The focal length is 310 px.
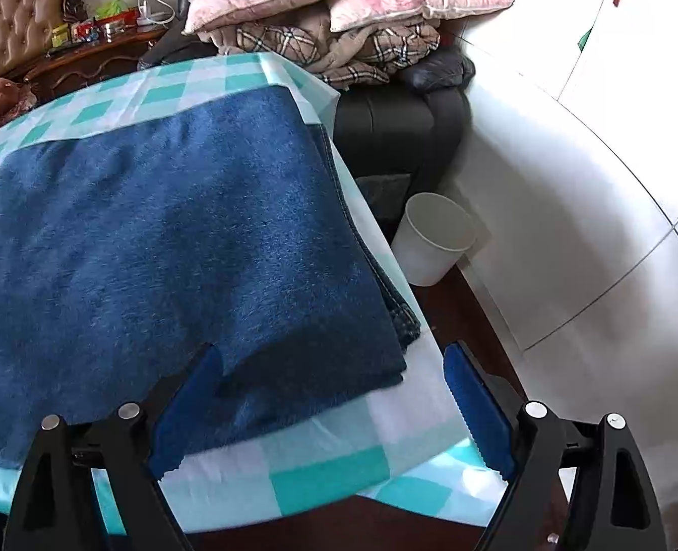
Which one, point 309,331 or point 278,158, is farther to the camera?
point 278,158

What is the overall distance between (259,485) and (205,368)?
2.80 inches

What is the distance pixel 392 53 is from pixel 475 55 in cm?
28.5

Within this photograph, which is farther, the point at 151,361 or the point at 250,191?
the point at 250,191

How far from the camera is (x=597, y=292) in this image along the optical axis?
54.7 centimetres

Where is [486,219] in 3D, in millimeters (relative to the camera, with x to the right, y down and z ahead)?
(442, -166, 849)

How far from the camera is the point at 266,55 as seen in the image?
40.9 cm

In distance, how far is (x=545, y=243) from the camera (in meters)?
0.671

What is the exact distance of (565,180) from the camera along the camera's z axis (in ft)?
1.860

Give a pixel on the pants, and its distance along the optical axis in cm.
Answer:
(172, 253), 14.1 cm

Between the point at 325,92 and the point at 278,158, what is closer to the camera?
the point at 278,158

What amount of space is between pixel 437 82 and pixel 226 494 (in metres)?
0.894

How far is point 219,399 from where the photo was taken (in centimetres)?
10.9

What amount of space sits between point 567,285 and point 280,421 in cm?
79.1

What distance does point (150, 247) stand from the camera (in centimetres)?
14.1

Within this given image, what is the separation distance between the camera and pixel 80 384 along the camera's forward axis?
0.097 metres

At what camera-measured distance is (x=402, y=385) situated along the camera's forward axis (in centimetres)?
15.8

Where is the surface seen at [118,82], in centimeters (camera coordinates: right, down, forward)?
(-35.6, -30.6, 33.2)

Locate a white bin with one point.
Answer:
(435,237)
